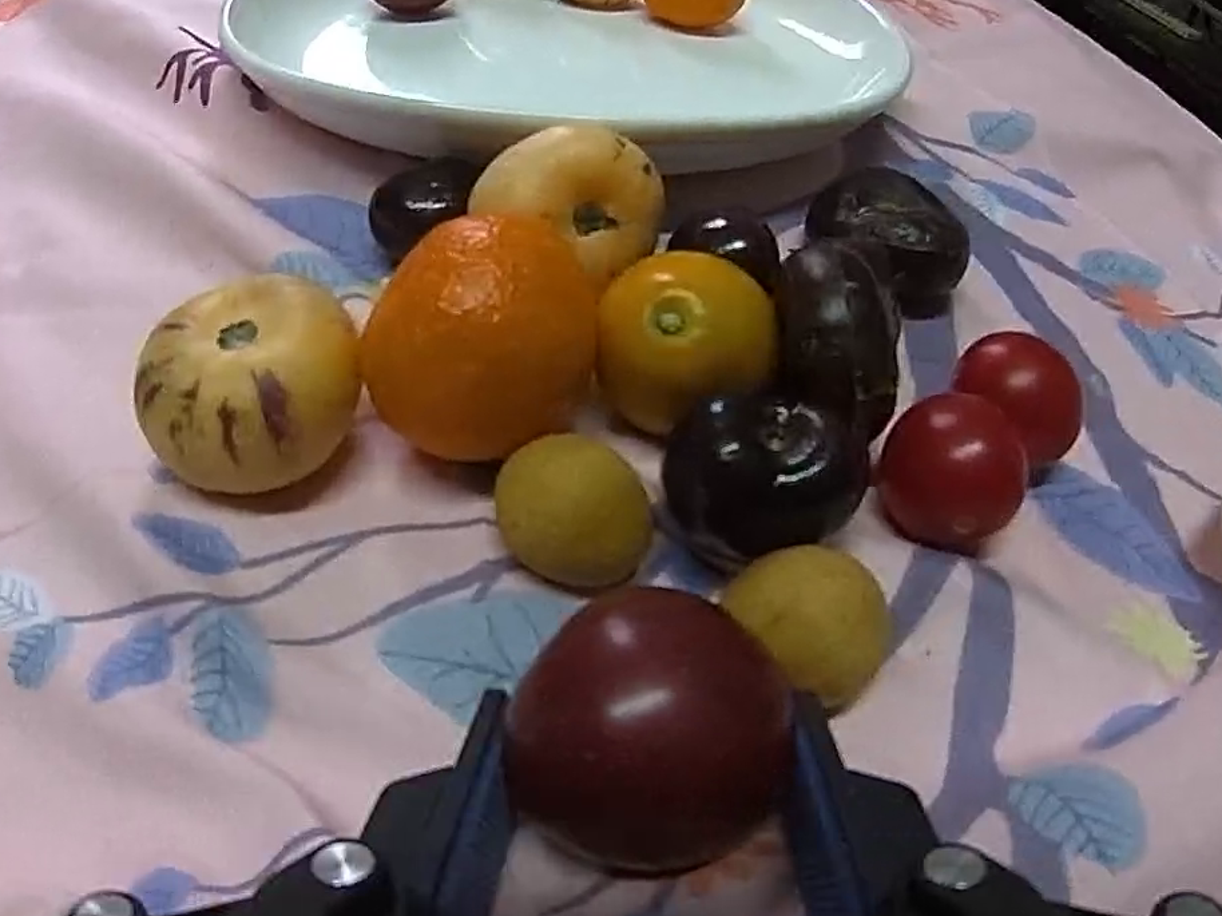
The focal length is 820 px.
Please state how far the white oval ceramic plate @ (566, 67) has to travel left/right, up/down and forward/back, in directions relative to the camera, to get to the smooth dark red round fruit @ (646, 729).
Right by 3cm, down by 19cm, back by 17cm
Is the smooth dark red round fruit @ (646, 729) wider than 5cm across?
No
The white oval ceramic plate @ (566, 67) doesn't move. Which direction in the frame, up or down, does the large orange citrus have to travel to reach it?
Up
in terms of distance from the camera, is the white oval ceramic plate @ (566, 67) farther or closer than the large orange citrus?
Farther
